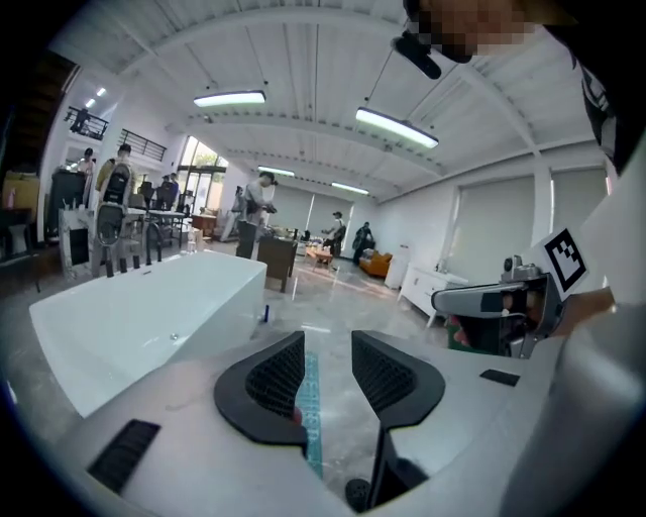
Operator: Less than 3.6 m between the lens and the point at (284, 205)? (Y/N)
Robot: N.
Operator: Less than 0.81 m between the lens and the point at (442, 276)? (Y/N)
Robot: N.
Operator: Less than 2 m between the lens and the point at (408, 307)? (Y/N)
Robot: N.
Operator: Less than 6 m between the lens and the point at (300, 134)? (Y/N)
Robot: Y.
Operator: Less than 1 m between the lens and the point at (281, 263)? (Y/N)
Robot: N.
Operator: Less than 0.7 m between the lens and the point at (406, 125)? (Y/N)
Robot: N.
